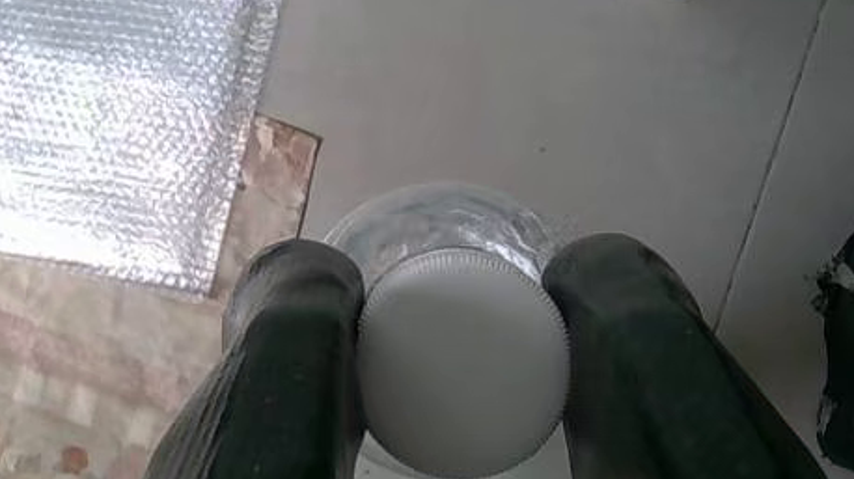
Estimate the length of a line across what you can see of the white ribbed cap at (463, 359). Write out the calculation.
True size ≈ 2.7 cm
Edge pixels: (463, 250), (463, 478)
Apparent size = 478 - 250 = 228 px
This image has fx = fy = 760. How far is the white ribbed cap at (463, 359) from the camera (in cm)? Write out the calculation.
Depth = focal length * true size / apparent size = 760 * 2.7 / 228 = 9.0 cm
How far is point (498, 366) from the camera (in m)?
0.087
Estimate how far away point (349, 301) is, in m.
0.088
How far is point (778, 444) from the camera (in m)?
0.062
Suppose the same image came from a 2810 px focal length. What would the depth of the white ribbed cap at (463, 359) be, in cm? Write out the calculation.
Depth = focal length * true size / apparent size = 2810 * 2.7 / 228 = 33.3 cm
